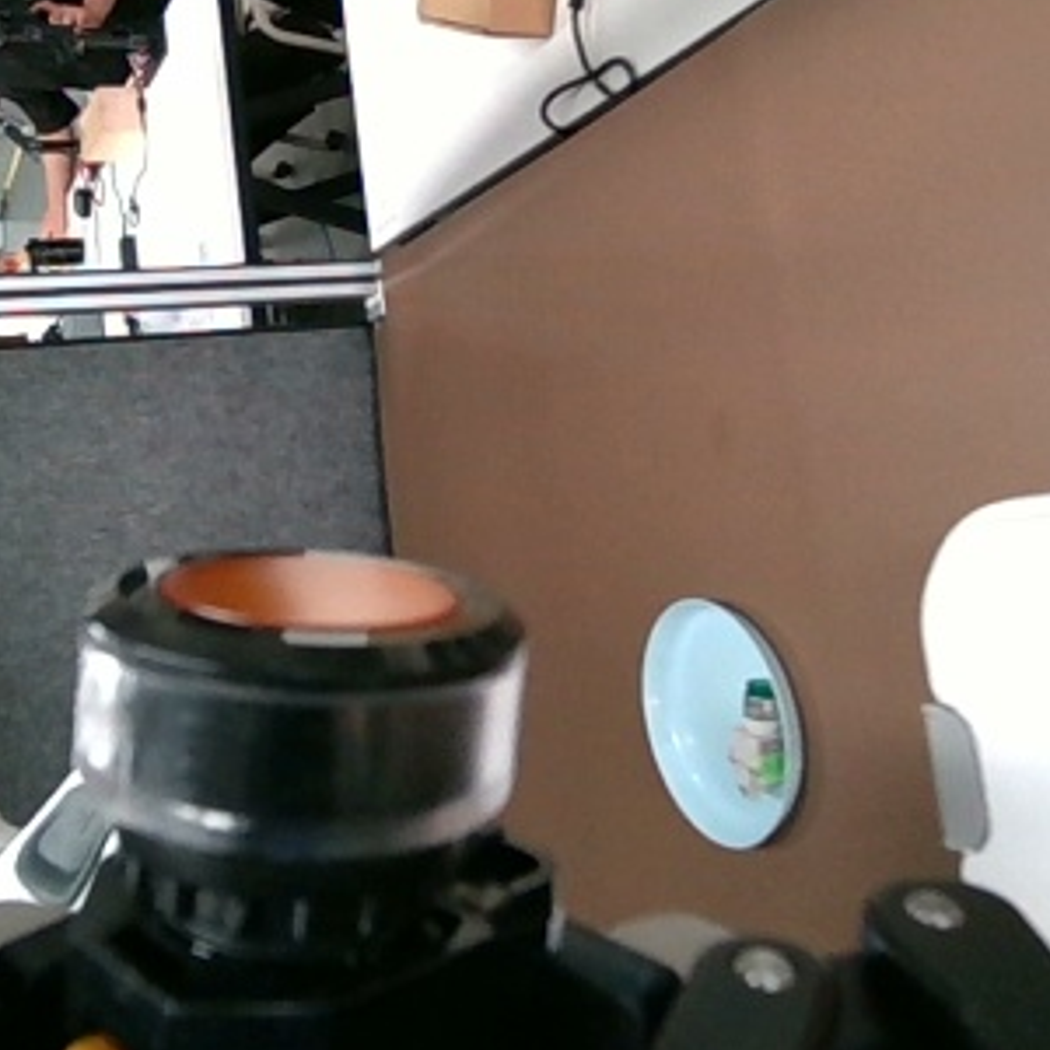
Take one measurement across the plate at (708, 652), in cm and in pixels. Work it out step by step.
Actual span ~ 18.4 cm
Opposite edges: (685, 599), (758, 844)
Span in the image = sqrt((758 - 685)**2 + (844 - 599)**2) = 256 px
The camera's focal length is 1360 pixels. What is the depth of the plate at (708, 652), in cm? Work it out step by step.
Distance from the camera = focal length * actual span / span in the image = 1360 * 18.4 / 256 = 97.7 cm
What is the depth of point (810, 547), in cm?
92.8
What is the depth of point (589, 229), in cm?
117.6
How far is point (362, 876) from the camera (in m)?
0.105
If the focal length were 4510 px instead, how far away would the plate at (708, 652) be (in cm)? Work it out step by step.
Distance from the camera = focal length * actual span / span in the image = 4510 * 18.4 / 256 = 324.2 cm
